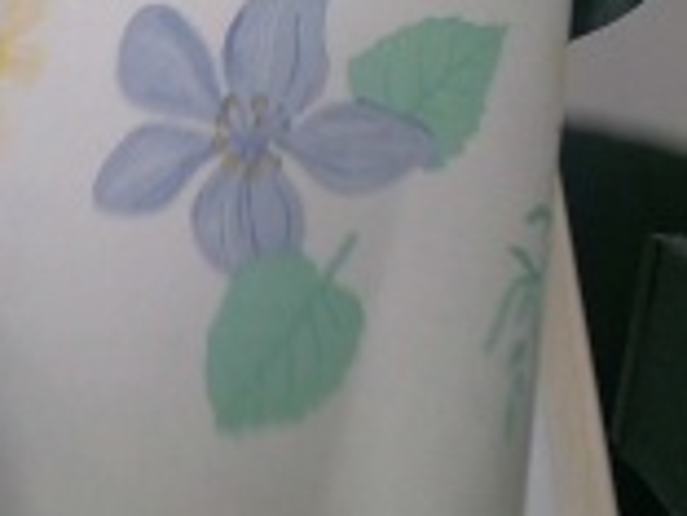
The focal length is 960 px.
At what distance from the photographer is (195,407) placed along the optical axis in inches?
3.02

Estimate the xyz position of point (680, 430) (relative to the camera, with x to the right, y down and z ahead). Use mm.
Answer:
(33, 17, 103)

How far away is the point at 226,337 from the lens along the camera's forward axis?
7.7 cm

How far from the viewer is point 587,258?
0.35 meters

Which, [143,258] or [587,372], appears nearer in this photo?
[143,258]

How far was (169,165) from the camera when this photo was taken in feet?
0.25

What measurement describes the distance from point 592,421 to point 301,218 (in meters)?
0.14

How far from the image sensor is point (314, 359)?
0.256 ft

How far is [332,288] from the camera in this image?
0.255 ft

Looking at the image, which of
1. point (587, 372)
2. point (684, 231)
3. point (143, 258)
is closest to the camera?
point (143, 258)

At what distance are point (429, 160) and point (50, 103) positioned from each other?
1.24 inches

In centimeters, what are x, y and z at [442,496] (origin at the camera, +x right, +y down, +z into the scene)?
(0.8, 2.0, 8.3)

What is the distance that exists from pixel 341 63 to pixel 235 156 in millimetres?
11

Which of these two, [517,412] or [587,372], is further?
[587,372]

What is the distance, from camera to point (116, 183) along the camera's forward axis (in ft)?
0.25

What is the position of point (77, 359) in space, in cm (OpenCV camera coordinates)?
(-2.2, 0.8, 7.7)

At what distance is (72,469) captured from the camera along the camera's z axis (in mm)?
81

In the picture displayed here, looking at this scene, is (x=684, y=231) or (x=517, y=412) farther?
(x=684, y=231)

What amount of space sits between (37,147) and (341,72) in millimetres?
26

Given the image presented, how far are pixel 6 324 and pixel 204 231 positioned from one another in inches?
1.11

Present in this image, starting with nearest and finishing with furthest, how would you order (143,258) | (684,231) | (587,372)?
(143,258), (587,372), (684,231)

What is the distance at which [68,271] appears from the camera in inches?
3.05
